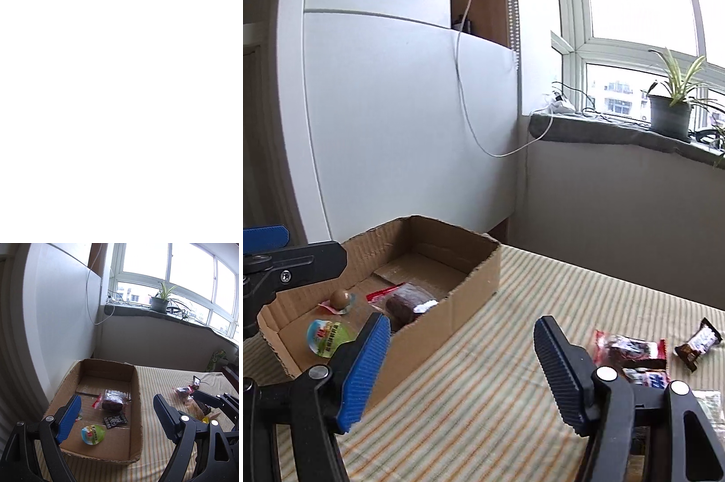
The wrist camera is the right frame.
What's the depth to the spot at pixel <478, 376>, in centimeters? Roughly 22.7 cm.
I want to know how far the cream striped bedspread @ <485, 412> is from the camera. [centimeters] It's 19.3 cm away.
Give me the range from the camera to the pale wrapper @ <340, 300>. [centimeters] Around 28.6 cm.
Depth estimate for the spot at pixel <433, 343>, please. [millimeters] I'd say 241 mm.
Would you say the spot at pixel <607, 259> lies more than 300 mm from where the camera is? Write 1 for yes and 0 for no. 1
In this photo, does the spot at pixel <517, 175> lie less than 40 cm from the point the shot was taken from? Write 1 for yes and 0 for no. 0
